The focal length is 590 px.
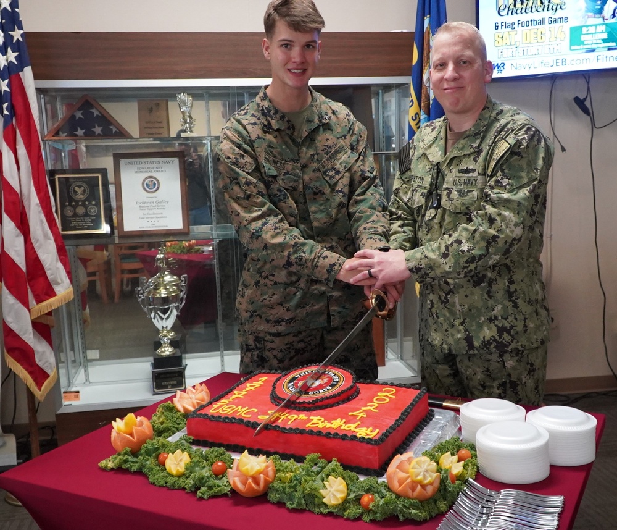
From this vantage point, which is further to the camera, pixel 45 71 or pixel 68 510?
pixel 45 71

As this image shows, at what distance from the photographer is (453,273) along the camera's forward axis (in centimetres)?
157

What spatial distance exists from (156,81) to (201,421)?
1718 millimetres

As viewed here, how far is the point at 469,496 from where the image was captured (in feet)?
3.31

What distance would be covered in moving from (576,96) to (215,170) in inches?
80.5

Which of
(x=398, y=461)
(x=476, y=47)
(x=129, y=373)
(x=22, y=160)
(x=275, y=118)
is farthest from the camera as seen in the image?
(x=129, y=373)

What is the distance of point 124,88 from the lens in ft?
8.26

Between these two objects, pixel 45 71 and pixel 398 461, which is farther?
pixel 45 71

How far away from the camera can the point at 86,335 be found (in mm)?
2816

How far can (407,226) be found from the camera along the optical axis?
6.15ft

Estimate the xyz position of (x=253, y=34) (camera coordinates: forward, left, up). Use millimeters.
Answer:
(2510, 235, 981)

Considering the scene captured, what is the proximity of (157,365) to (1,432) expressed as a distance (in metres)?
0.84

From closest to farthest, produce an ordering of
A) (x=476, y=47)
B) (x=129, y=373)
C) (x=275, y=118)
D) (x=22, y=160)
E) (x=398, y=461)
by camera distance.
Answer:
(x=398, y=461) < (x=476, y=47) < (x=275, y=118) < (x=22, y=160) < (x=129, y=373)

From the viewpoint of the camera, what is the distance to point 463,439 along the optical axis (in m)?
1.21

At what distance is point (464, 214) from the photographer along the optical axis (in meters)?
1.66

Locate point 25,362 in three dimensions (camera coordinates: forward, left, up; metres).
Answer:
(2.40, 1.15, -0.40)

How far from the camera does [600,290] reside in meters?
3.46

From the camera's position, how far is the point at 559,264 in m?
3.42

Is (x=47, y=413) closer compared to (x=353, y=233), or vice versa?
(x=353, y=233)

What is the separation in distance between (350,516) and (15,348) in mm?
1893

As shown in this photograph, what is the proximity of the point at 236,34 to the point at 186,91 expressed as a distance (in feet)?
1.08

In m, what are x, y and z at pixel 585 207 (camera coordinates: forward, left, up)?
(3.38, -1.59, 0.33)

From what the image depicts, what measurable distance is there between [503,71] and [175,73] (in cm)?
171
